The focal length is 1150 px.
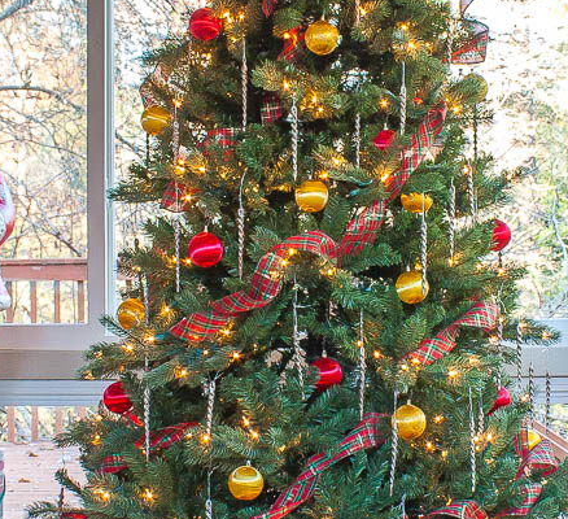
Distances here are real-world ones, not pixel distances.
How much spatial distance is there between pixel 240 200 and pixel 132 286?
0.46 meters

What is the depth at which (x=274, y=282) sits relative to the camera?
2.18 m

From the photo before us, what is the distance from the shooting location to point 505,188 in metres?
2.38

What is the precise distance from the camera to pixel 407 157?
2204 millimetres

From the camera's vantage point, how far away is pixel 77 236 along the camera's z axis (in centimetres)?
314

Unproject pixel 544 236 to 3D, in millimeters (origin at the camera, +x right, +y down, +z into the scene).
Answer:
(702, -61, 3078)

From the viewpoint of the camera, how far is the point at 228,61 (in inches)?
93.8

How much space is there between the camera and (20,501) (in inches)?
124

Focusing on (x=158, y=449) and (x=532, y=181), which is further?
(x=532, y=181)

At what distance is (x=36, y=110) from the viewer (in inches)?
124

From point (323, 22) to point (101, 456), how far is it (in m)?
0.98

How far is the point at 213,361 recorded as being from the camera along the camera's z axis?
86.7 inches

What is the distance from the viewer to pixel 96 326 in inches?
122

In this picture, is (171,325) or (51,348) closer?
(171,325)

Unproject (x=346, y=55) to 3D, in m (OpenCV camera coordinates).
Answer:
(0.13, -0.42, 2.36)

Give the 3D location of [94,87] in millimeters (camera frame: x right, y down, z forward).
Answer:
(-512, -464, 3106)

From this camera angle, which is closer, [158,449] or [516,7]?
[158,449]

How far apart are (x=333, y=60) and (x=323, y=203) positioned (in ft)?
1.24

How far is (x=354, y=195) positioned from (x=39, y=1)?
133cm

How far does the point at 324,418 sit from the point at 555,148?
1.22 metres

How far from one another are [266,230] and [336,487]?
0.50 metres
